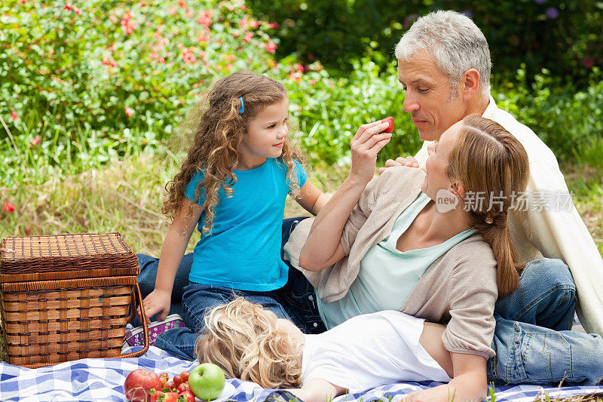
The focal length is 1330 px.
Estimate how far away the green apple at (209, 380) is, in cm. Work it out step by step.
Edge pixels: (207, 362), (207, 401)
Actual span ≈ 14.0 cm
Apparent span = 401 - 362 = 39 px
Depth = focal length × actual span / apparent span = 1330 × 14.0 / 39 = 477.4 cm
